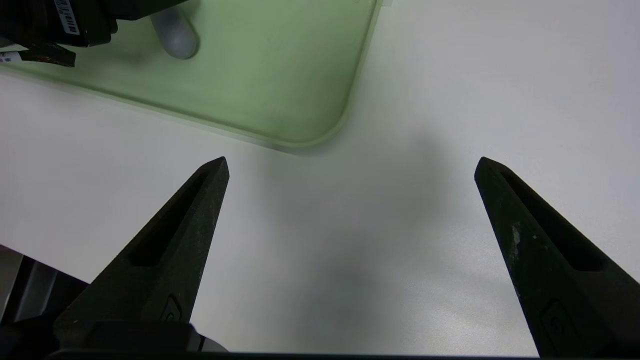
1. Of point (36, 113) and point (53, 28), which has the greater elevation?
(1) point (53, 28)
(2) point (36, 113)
(1)
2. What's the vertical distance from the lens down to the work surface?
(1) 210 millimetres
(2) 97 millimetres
(1)
